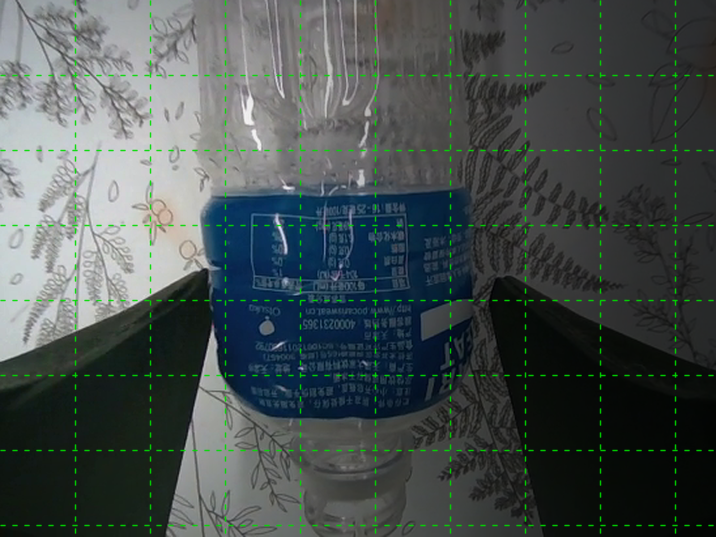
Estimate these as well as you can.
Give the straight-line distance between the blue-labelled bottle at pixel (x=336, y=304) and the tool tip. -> It's 47 mm.
